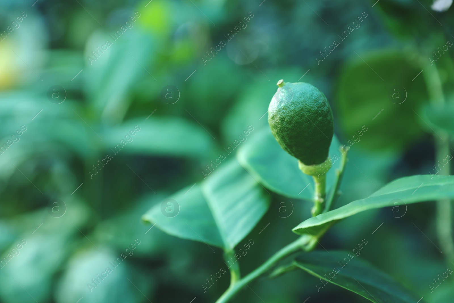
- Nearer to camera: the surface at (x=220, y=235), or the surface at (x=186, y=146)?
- the surface at (x=220, y=235)
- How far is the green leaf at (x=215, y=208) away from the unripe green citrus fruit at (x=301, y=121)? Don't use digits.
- eight centimetres
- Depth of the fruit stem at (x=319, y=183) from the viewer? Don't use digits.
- eighteen centimetres
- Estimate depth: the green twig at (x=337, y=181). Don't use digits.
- eighteen centimetres
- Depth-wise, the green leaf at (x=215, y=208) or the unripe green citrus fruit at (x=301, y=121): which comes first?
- the unripe green citrus fruit
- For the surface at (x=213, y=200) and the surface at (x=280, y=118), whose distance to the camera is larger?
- the surface at (x=213, y=200)
